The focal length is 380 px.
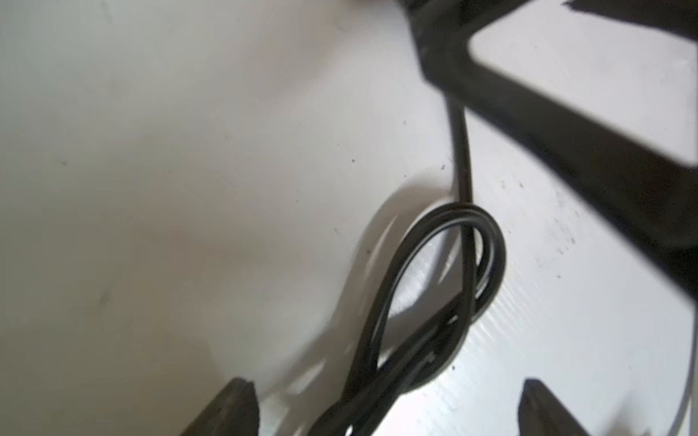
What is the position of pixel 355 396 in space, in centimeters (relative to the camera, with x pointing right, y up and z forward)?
(0.3, -4.8, 11.7)

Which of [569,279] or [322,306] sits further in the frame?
[569,279]

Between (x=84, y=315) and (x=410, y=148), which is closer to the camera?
(x=84, y=315)

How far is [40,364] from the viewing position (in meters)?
0.10

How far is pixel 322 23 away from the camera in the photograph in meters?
0.11

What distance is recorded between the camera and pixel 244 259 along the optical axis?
0.11 metres

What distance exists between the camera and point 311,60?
11.1 centimetres

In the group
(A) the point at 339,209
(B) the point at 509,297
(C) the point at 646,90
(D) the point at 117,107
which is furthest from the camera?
(C) the point at 646,90

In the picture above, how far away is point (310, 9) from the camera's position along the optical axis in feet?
0.36

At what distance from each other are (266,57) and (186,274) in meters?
0.06

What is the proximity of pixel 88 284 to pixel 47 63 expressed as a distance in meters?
0.05

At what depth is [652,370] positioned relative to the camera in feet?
0.57

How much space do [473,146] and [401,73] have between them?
3.6 centimetres

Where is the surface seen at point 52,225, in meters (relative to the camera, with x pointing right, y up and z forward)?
(-0.066, -0.001, 0.094)

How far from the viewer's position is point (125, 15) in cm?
9.5

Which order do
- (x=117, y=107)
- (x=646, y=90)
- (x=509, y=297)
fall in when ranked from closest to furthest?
(x=117, y=107) < (x=509, y=297) < (x=646, y=90)

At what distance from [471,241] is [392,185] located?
0.03 meters

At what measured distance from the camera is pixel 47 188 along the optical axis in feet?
0.30

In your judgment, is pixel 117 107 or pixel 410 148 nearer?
pixel 117 107

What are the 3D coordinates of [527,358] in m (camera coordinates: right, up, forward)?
(0.069, -0.050, 0.145)

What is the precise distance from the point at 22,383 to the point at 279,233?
0.06 m

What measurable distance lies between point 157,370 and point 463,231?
0.310 feet

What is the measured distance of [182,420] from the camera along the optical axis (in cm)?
10.6
